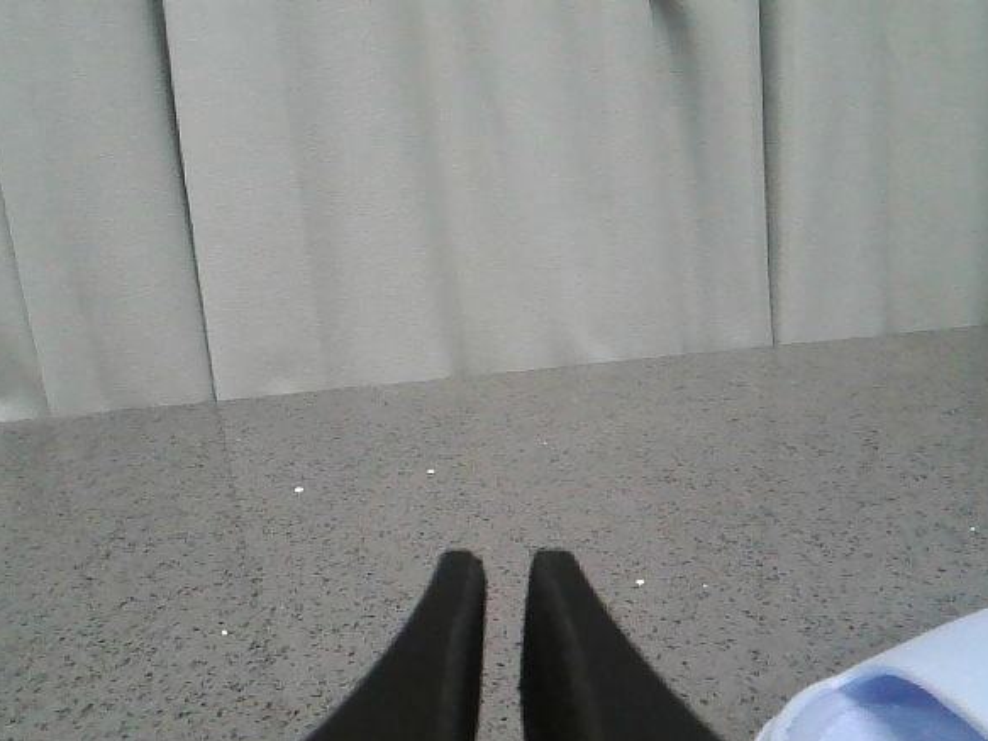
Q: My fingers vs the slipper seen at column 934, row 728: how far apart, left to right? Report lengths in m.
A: Right 0.116m
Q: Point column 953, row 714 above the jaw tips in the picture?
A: No
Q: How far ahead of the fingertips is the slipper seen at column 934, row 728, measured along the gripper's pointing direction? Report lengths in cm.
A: 8.0cm
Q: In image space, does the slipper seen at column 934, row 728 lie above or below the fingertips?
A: Below
